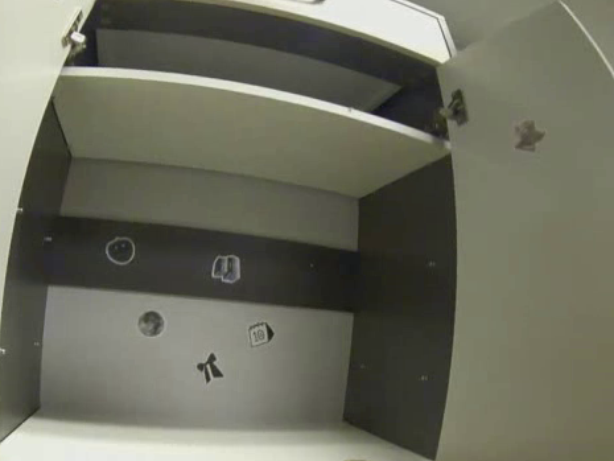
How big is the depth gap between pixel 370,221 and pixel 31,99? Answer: 42.3 cm.
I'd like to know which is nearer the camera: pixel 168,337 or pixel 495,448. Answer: Pixel 495,448.
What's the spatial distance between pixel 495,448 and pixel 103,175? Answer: 68.6 cm.
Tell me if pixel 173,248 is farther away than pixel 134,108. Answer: Yes.
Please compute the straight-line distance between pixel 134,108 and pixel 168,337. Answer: 38.1 cm.
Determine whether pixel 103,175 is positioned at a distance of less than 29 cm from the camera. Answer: No.
